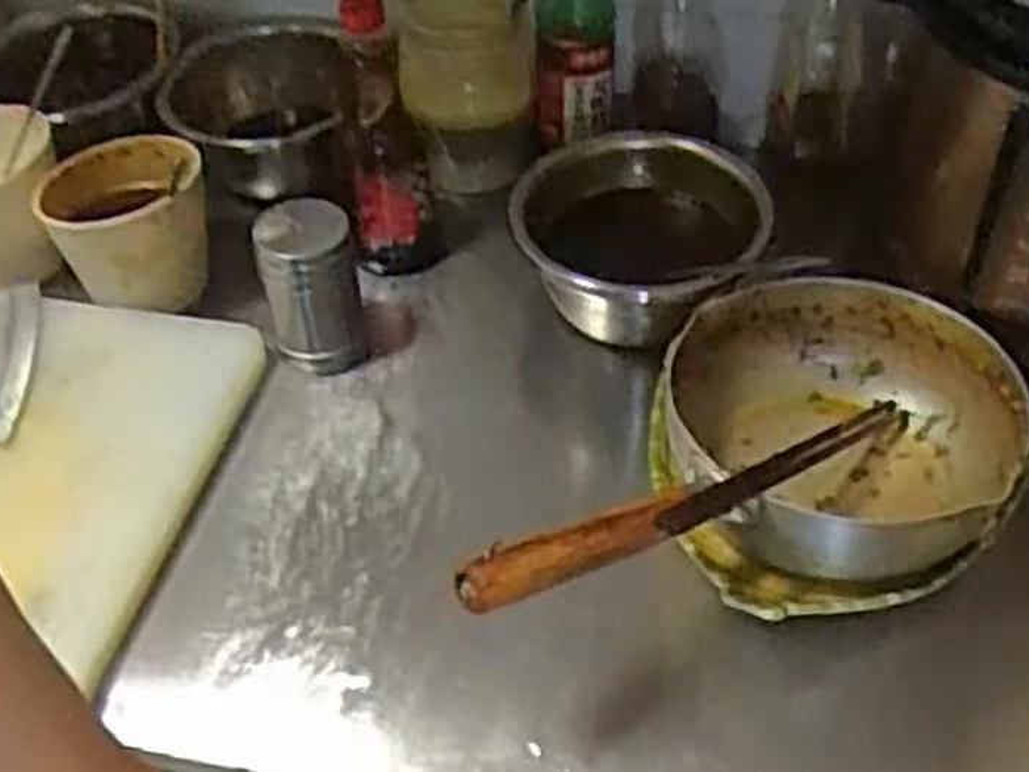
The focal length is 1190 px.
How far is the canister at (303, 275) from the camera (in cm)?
79.7
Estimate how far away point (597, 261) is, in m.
0.784
